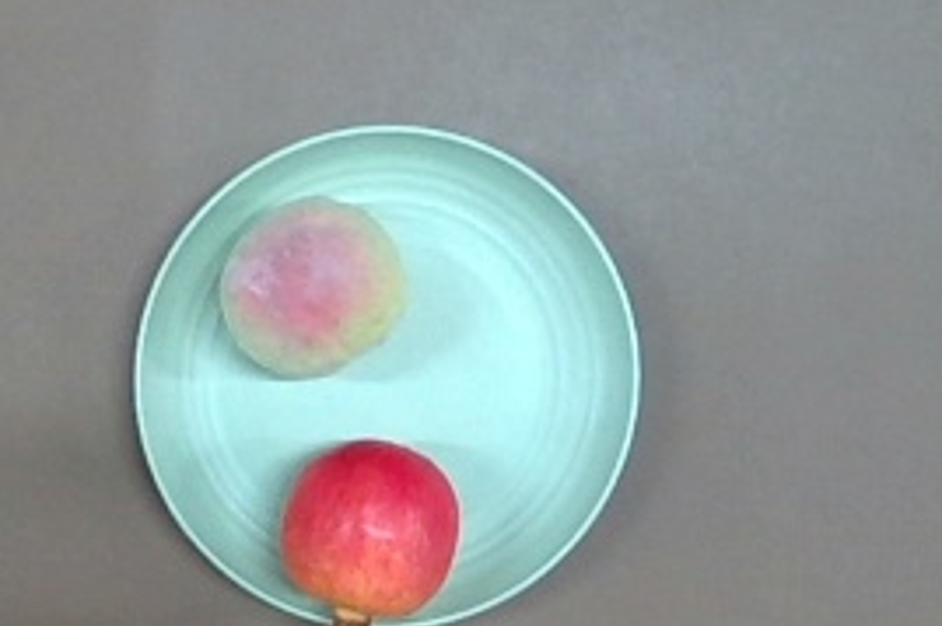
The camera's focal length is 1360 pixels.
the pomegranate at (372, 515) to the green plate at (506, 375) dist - 10.4 cm
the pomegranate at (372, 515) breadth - 7.8 cm
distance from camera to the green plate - 61.7 cm
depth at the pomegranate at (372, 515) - 56.5 cm
